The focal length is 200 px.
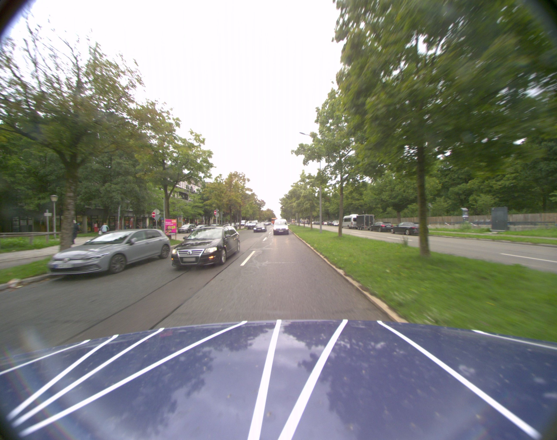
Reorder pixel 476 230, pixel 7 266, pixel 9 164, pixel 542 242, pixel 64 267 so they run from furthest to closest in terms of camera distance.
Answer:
1. pixel 9 164
2. pixel 476 230
3. pixel 542 242
4. pixel 7 266
5. pixel 64 267

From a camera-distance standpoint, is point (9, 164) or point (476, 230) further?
point (9, 164)

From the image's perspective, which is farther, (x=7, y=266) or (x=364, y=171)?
(x=7, y=266)

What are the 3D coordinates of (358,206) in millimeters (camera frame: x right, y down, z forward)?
(20231, -4005, 50353)

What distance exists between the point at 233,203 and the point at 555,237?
3210cm

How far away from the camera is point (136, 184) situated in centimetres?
2662

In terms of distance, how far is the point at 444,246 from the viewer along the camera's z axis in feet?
37.4

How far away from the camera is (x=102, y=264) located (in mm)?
6099

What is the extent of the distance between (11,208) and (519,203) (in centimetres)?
7622

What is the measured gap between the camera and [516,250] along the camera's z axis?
9770 mm

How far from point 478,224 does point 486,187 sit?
16.0 m

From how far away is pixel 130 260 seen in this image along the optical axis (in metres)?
7.16

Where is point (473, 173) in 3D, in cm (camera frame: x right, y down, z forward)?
(540, -135, 546)

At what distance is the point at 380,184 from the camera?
1370 inches

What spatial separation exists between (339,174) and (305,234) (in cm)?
714

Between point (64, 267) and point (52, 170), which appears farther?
point (52, 170)

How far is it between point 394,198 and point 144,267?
120 ft

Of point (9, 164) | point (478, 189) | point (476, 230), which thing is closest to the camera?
point (476, 230)

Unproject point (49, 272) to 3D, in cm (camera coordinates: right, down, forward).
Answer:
(-673, 146, 572)

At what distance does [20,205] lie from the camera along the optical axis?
26249 millimetres

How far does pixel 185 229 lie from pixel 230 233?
26958 millimetres

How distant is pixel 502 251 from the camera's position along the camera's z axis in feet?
31.3

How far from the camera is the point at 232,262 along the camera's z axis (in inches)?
321
